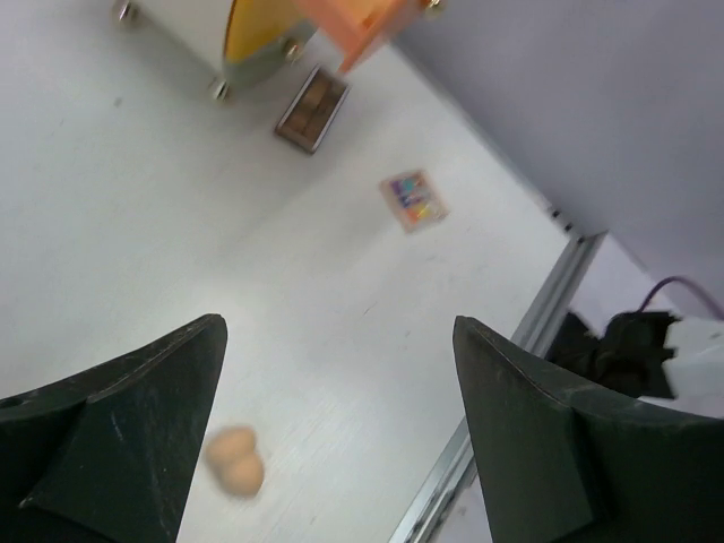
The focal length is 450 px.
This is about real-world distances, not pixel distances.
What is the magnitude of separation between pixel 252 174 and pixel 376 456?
1.020ft

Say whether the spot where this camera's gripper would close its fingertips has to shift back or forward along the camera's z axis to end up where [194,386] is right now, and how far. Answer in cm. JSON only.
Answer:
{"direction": "back", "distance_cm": 2.6}

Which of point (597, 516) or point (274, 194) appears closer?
point (597, 516)

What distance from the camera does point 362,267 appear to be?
0.490 metres

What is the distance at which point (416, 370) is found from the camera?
1.559 ft

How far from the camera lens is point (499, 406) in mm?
103

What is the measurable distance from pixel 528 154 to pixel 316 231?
41.5 centimetres

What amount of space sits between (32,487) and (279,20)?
0.434 m

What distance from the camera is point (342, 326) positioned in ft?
1.491

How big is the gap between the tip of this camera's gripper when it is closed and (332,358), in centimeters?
29.5

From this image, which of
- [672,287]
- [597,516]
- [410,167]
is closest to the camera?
[597,516]

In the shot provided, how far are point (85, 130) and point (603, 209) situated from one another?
699 mm

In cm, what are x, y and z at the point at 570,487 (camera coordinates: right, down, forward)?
(3.4, 3.3, 6.9)

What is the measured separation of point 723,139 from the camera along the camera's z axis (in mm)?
548

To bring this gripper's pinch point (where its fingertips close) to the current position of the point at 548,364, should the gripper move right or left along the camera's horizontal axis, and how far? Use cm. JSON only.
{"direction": "right", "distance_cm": 4.9}

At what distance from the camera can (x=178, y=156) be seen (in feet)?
1.443

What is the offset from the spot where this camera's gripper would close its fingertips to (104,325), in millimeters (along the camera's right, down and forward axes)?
(-198, 24, 211)

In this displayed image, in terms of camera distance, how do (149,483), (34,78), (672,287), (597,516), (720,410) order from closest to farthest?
1. (597,516)
2. (149,483)
3. (34,78)
4. (720,410)
5. (672,287)

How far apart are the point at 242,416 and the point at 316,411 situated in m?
0.068

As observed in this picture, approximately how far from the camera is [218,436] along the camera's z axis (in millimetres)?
349

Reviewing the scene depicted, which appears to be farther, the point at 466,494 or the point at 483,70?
the point at 483,70

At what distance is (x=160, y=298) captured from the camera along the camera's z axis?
0.387 metres

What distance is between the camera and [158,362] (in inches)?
3.99

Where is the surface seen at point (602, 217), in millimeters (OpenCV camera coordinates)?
(394, -92, 698)

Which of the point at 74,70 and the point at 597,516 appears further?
the point at 74,70

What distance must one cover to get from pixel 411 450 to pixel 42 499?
1.356ft

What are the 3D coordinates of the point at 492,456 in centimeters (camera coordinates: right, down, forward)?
(3.4, 4.4, 10.9)
